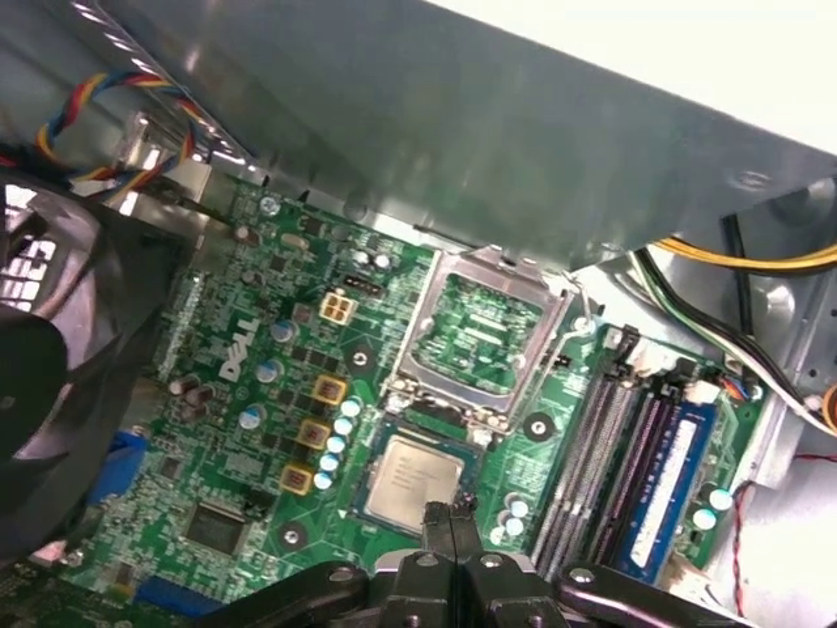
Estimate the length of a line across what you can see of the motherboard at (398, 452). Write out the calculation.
Real size ≈ 22.6 cm
Endpoints: (156, 388), (713, 536)
Size in pixels = √((713 − 156)² + (536 − 388)²) = 576 px
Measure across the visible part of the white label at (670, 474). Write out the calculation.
Real size ≈ 5.3 cm
Endpoints: (637, 562), (690, 422)
Size in pixels = √((690 − 637)² + (562 − 422)²) = 150 px
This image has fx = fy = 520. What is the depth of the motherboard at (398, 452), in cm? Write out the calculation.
Depth = focal length × real size ÷ size in pixels = 520 × 22.6 ÷ 576 = 20.4 cm
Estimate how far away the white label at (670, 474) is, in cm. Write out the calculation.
Depth = focal length × real size ÷ size in pixels = 520 × 5.3 ÷ 150 = 18.4 cm
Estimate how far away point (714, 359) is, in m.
0.207
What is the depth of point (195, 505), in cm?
20.3
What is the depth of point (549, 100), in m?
0.077
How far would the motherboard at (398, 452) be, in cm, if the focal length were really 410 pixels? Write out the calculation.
Depth = focal length × real size ÷ size in pixels = 410 × 22.6 ÷ 576 = 16.1 cm
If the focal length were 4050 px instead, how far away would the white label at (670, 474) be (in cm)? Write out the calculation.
Depth = focal length × real size ÷ size in pixels = 4050 × 5.3 ÷ 150 = 143.1 cm
